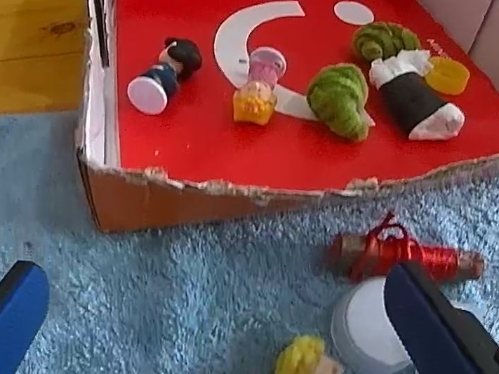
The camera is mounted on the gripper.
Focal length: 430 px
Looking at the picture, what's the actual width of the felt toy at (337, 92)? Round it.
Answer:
Somewhere near 3 centimeters.
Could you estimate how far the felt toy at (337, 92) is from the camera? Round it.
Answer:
20 centimeters or so.
